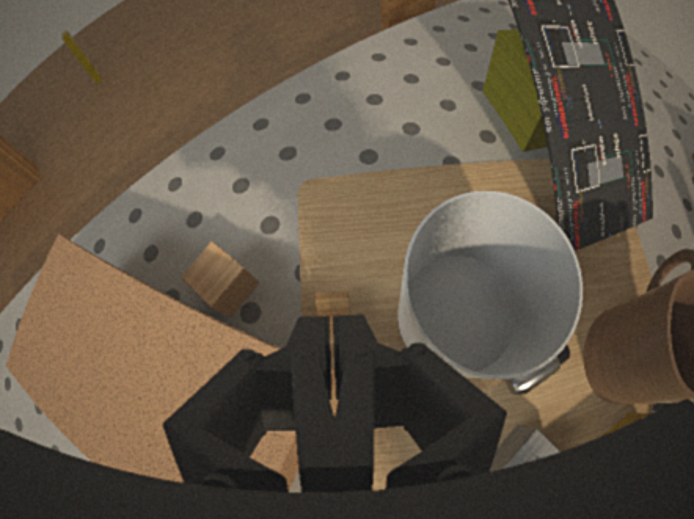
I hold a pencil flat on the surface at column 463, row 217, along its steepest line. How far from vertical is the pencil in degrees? 2
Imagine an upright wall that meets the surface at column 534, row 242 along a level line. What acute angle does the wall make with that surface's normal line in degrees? 88
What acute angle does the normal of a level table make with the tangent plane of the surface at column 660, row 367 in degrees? 0
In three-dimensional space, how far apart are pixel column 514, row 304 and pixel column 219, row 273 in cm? 21
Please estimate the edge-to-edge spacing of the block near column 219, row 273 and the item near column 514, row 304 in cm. 10
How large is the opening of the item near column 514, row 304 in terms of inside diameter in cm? 9
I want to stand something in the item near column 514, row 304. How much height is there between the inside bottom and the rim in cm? 8
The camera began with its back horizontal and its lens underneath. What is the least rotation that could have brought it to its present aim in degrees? 21
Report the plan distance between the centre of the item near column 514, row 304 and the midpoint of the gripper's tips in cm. 8
